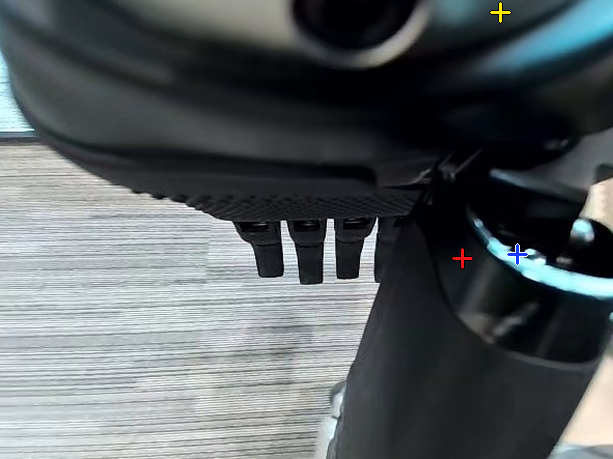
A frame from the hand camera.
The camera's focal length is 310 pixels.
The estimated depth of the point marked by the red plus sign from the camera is 0.057 metres.
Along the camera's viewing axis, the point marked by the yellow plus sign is 0.042 metres out.
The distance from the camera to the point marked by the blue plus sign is 0.055 metres.
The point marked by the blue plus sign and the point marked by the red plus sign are 0.010 metres apart.
